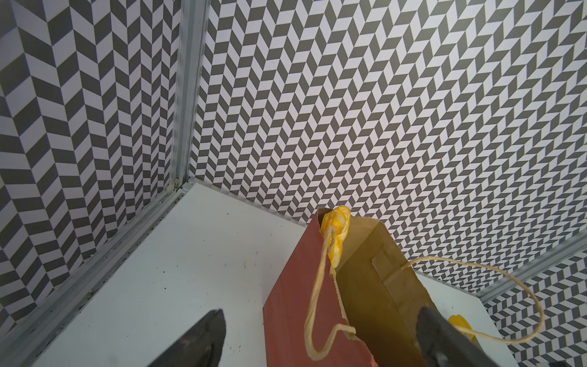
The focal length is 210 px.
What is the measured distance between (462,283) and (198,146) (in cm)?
100.3

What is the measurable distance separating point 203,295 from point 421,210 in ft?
1.894

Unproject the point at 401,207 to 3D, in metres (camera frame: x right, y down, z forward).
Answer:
(0.281, 0.044, 0.581)

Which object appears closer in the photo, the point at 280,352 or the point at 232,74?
the point at 280,352

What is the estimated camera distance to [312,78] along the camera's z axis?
0.409 metres

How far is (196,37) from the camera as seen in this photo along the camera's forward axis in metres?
0.361

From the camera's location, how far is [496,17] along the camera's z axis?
35.5cm

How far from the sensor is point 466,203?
1.881ft

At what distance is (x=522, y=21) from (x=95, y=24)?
63.3cm

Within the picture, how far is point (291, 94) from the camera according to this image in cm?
42.6

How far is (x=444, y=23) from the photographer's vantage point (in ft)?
1.183

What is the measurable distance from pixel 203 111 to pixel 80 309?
376mm

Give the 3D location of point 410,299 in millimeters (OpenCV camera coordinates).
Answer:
(133, 127, 255)

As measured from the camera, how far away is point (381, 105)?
0.434m

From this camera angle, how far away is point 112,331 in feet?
0.945

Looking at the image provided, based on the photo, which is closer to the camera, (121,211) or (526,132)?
(121,211)

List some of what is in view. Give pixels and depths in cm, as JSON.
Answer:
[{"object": "bag", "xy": [295, 301], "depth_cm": 26.8}, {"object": "braided yellow loaf", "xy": [337, 227], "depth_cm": 24.7}, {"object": "twine handle", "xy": [314, 295], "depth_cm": 19.9}]

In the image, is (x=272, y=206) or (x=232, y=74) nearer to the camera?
(x=232, y=74)
